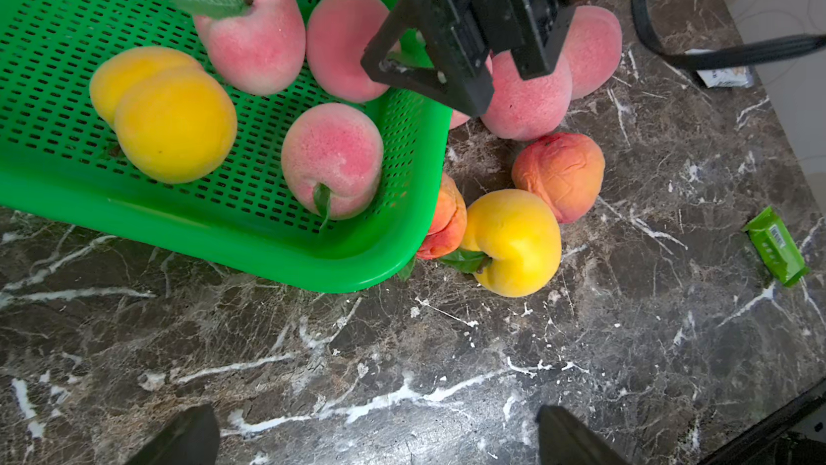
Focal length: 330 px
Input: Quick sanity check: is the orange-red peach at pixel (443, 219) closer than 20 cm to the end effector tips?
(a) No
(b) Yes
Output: b
